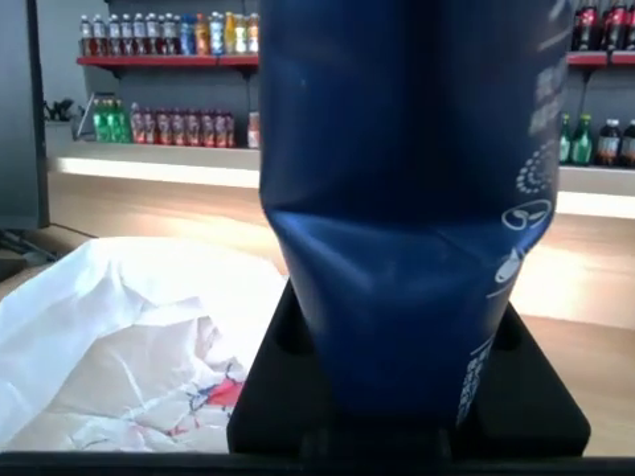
I need the actual distance from the spot at (320, 179) to the spot at (331, 69), not the on-screen one.
=> 1.3 centimeters
What's the depth to the spot at (20, 325)?
=> 36.1 centimeters
Could you check which is nearer to the camera, the spot at (123, 347) or the spot at (331, 69)?
=> the spot at (331, 69)
the spot at (320, 179) or the spot at (200, 365) nearer to camera
=> the spot at (320, 179)
What's the camera depth reading for the spot at (569, 183)?
=> 42.0 centimeters
Could you work out the distance between the spot at (200, 365) and the spot at (123, 347)?
=> 8.2 centimeters
Looking at this photo, what's the depth of the spot at (238, 69)?
=> 189.2 centimeters
